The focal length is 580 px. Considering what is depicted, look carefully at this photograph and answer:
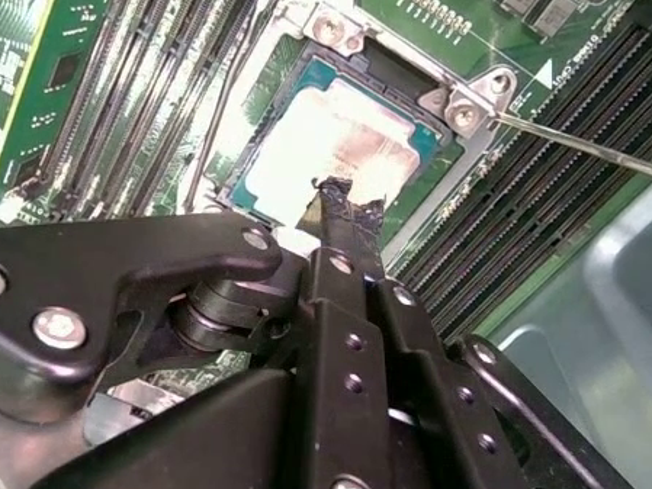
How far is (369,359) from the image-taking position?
0.300ft

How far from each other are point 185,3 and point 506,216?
0.12 meters

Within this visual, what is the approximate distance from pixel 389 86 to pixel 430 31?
0.02 m

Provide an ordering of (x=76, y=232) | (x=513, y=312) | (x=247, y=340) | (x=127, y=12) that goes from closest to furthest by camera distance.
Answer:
(x=76, y=232) < (x=247, y=340) < (x=127, y=12) < (x=513, y=312)

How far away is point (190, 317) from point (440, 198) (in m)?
0.11

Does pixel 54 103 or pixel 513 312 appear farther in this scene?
pixel 513 312

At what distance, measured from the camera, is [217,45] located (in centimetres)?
16.3

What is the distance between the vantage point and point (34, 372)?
2.44 inches

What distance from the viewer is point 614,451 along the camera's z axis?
0.518 feet

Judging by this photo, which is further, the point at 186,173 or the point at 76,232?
the point at 186,173

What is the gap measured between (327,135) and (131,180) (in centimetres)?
6.5

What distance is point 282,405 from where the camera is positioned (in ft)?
0.27

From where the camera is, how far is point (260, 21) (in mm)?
161

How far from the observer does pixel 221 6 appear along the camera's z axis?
0.16m

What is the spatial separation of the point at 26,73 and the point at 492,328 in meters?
0.17

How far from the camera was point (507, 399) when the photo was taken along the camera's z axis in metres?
0.11

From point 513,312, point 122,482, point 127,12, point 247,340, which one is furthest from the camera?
point 513,312

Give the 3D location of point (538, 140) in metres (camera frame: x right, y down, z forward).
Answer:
(0.063, -0.031, 0.177)

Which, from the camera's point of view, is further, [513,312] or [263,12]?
[513,312]

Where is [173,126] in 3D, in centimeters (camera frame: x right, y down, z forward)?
(-4.7, -3.6, 17.5)

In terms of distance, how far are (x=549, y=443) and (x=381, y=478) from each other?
0.160 feet

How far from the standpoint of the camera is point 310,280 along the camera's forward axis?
112mm

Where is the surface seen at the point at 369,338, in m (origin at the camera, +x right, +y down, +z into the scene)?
(0.007, 0.016, 0.097)
